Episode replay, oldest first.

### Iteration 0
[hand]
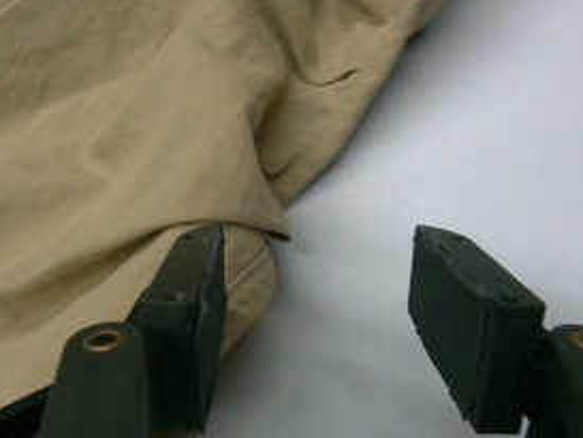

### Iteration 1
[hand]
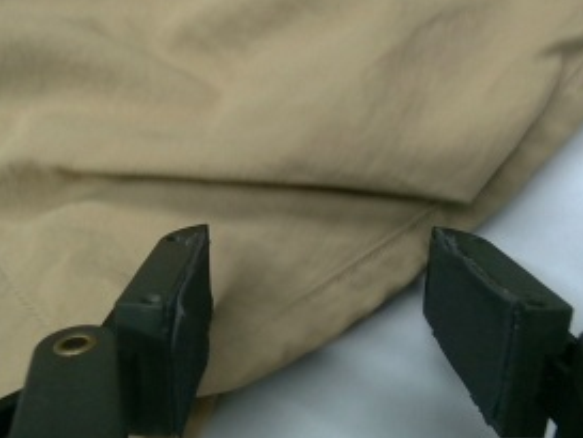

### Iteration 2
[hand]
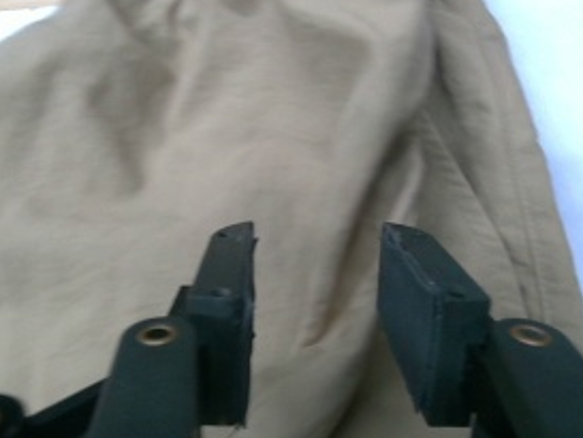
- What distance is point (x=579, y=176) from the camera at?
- Approx. 169 mm
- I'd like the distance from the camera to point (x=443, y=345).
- Approx. 73 mm
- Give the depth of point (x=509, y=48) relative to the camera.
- Approx. 198 mm
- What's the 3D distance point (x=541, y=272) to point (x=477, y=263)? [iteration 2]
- Approx. 18 mm
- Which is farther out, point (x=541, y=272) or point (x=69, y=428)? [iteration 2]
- Point (x=541, y=272)
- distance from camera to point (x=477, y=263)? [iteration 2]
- Approx. 145 mm
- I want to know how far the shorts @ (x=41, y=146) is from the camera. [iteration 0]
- Approx. 212 mm
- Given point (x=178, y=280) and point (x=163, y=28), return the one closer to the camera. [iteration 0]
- Point (x=178, y=280)
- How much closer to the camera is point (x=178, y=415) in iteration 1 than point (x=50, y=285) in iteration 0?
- 101 mm
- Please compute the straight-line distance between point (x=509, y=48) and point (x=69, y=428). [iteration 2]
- Approx. 208 mm
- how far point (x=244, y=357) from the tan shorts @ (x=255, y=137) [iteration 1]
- Approx. 52 mm
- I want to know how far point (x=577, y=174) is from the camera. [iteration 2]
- Approx. 170 mm
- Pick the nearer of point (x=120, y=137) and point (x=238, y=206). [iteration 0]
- Point (x=238, y=206)
